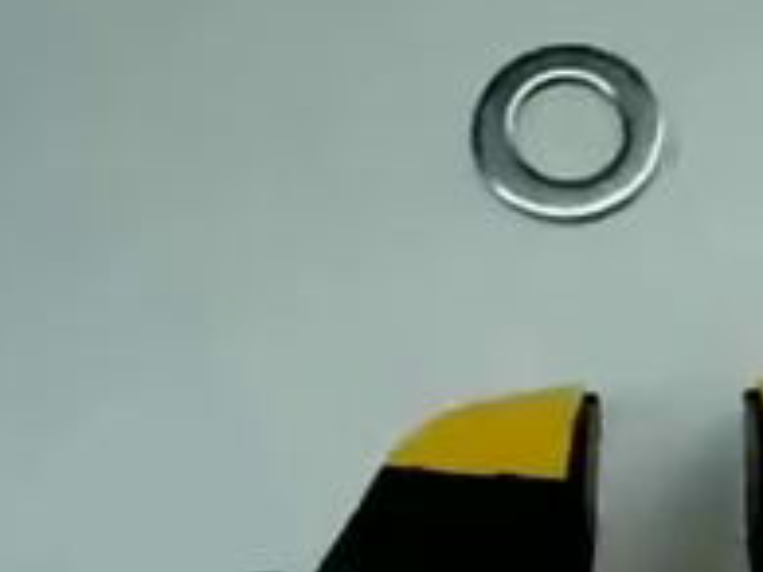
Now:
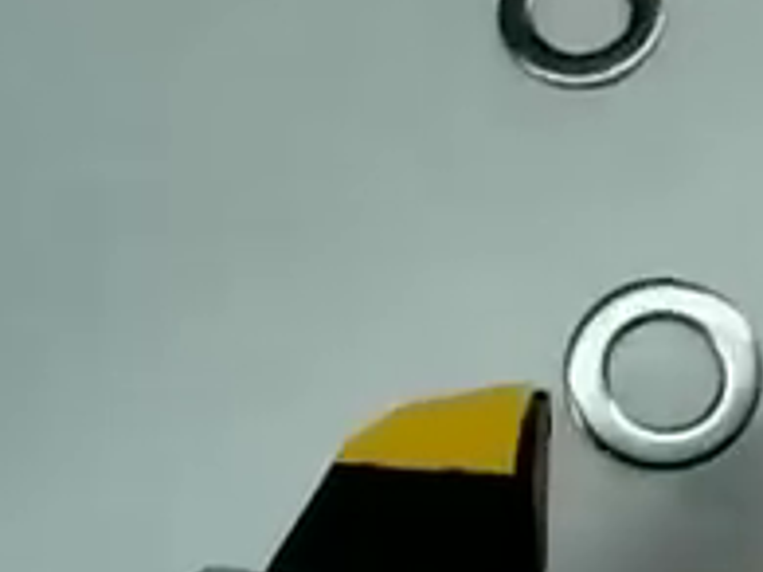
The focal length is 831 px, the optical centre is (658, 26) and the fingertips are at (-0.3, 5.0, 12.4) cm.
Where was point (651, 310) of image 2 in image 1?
[564, 75]
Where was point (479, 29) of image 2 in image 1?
out of view
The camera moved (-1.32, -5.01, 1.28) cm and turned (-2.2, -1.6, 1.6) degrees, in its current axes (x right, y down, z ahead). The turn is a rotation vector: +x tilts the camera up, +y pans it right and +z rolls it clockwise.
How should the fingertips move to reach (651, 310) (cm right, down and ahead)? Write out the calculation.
Match in image 1: (564, 75)
Lens distortion: small
Without the rotation = (564, 75) rotated by (2.2, 1.6, -1.6) degrees = (589, 45)
Parallax in y = 45 - 310 = -265 px
Pixels from centre = 45 - 26 = 19 px
Depth = (focal length * move down - pixels from centre * move ahead) / parallax = (831 * (-5.01) - 19 * 1.28) / (-265) = (-4163.31 - 24.32) / (-265) = -4187.63 / (-265) = 15.8 cm
Right of the camera ≈ -0.2 cm
Down from the camera ≈ 5.6 cm
From the fingertips = (right, down, depth) - fingertips = (-0.2, 5.6, 15.8) - (-0.3, 5.0, 12.4) = (0.1, 0.6, 3.4) cm
Between the fingers? no
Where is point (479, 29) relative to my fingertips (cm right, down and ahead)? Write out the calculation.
Match in image 1: out of view, so can't triangulate
Depth by eye ≈ 18.2 cm
Right of the camera = (x - centre x) * depth / focal length = (479 - 658) * 18.2 / 831 = -3.9 cm
Down from the camera = (y - centre y) * depth / focal length = (29 - 26) * 18.2 / 831 = 0.1 cm
From the fingertips = (right, down, depth) - fingertips = (-3.9, 0.1, 18.2) - (-0.3, 5.0, 12.4) = (-3.6, -4.9, 5.8) cm
Between the fingers? no
